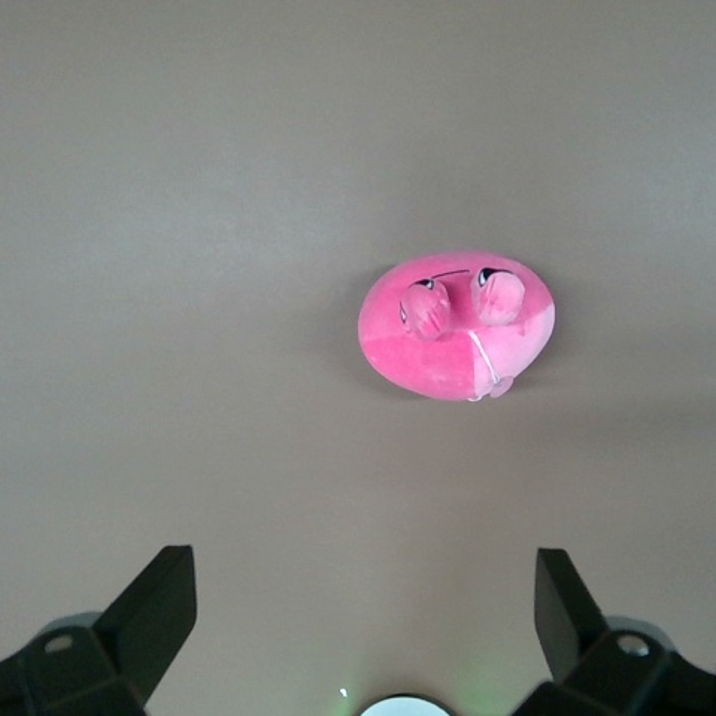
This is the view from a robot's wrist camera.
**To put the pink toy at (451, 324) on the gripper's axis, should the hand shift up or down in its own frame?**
up

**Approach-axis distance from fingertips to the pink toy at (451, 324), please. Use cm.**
34.6cm

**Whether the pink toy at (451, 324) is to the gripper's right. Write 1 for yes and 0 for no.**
1

